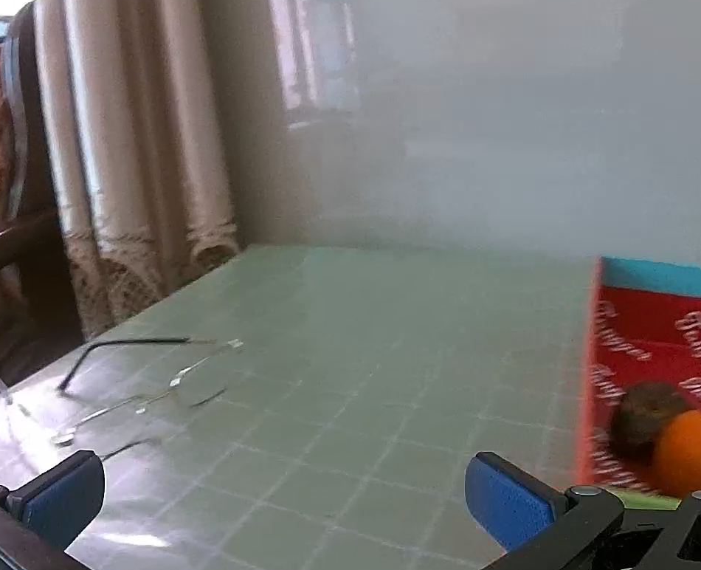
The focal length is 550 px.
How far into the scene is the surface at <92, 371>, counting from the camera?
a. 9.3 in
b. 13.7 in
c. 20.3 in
b. 13.7 in
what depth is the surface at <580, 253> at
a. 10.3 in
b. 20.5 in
b. 20.5 in
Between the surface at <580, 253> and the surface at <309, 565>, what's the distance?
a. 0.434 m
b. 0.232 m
a. 0.434 m
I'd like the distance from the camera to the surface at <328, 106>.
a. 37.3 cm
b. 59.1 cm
b. 59.1 cm
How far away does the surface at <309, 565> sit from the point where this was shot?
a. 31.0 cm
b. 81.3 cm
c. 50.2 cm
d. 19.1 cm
d. 19.1 cm
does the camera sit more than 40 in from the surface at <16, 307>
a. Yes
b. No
b. No
